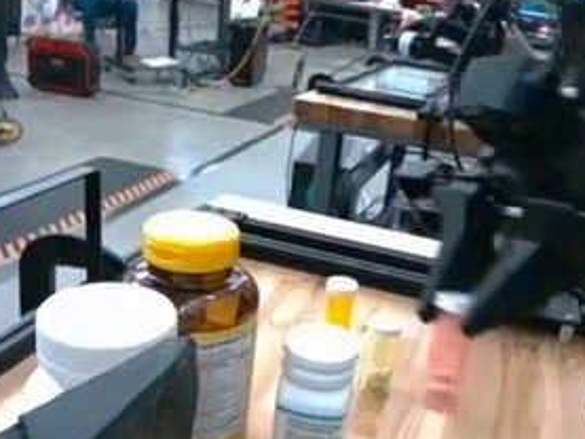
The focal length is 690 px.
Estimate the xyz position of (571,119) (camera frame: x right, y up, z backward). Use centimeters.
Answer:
(13.9, 5.0, -33.4)

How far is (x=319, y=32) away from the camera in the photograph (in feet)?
17.812

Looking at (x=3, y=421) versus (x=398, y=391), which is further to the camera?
(x=398, y=391)

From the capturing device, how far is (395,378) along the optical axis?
0.567 metres

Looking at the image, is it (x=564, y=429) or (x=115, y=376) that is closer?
(x=115, y=376)

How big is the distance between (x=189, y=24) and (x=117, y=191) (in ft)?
9.717

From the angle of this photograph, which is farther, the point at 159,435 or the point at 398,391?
the point at 398,391

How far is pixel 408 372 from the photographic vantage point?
0.579 m

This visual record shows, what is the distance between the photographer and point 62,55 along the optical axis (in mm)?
5350

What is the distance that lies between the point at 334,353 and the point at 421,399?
221 millimetres

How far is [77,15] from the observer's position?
5.522 m

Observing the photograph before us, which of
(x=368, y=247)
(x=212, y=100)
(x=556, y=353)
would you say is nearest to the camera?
(x=556, y=353)

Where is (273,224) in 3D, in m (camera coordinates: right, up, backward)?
(-0.021, -0.007, -0.836)

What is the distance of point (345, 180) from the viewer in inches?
82.04

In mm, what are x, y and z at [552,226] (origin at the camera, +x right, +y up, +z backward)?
(134, -4, -342)

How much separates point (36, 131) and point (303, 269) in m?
3.970

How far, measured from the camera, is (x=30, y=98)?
5.158 m

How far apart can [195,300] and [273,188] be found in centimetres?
341.2

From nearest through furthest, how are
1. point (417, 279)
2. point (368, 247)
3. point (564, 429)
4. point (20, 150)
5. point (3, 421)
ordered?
point (3, 421), point (564, 429), point (417, 279), point (368, 247), point (20, 150)

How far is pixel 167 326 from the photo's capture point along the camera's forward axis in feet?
0.866

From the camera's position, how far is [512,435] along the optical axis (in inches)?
19.83

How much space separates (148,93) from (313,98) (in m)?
3.936

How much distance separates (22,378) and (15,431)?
484 mm
